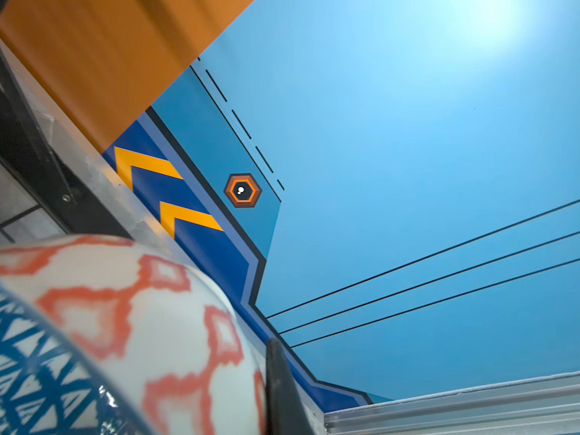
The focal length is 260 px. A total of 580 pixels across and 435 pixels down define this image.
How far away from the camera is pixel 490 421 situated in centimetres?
42.6

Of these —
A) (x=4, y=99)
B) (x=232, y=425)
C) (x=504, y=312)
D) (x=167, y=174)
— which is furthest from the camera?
(x=504, y=312)

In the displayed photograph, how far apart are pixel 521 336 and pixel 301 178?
0.353 meters

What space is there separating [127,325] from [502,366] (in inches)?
20.65

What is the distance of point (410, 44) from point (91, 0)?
0.302 m

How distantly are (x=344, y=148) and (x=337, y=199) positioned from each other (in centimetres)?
5.7

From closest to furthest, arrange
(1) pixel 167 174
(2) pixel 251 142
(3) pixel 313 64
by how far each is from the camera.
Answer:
1. (3) pixel 313 64
2. (2) pixel 251 142
3. (1) pixel 167 174

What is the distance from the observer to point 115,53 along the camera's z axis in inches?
9.39

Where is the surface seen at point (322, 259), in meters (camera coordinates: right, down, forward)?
(0.040, 0.051, 0.351)

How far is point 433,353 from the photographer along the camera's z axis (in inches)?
16.50

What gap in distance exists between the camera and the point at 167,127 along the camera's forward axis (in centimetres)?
27.4

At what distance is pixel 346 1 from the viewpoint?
0.220 metres

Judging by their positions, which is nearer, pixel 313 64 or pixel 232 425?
pixel 232 425

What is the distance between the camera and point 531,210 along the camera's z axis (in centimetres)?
30.3

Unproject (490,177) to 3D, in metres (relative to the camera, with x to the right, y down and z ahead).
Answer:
(0.198, -0.039, 0.289)

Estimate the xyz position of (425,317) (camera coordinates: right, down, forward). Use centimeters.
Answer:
(18.0, 12.7, 38.6)

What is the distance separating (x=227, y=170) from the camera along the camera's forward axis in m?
0.297

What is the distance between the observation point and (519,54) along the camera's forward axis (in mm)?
237

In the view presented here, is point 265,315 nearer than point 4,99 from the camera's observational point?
No

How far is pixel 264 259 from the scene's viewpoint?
0.356 metres

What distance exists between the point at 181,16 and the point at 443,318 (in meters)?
0.462

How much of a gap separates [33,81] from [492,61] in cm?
45.7

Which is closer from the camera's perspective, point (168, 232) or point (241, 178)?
point (241, 178)
